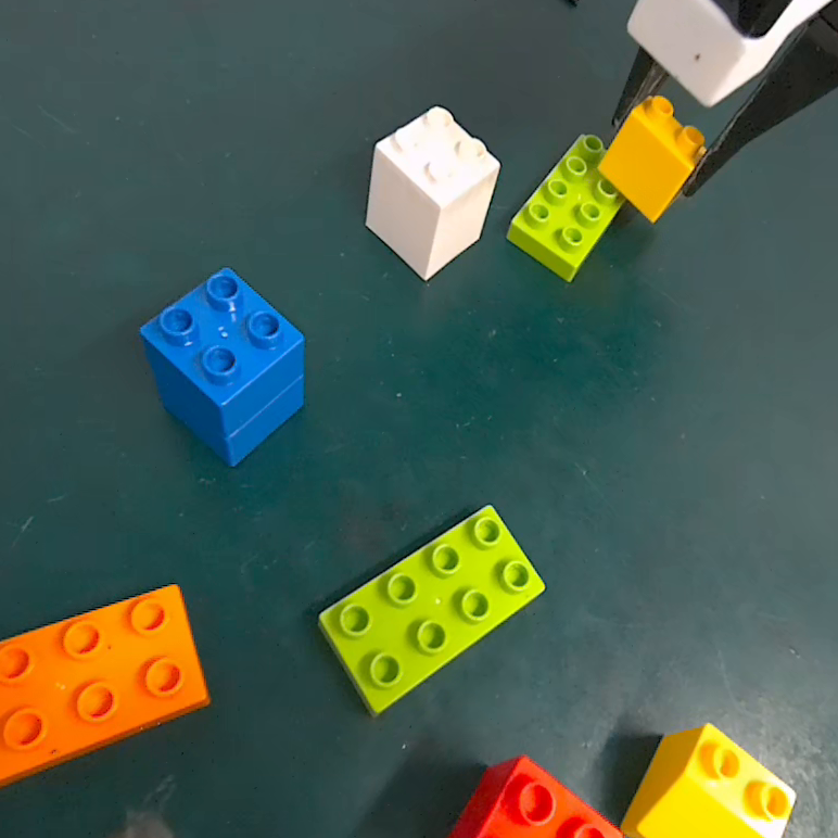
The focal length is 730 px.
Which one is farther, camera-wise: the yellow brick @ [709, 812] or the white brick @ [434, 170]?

white brick

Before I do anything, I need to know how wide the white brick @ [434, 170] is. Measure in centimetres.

4.6

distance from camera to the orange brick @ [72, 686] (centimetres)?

18.5

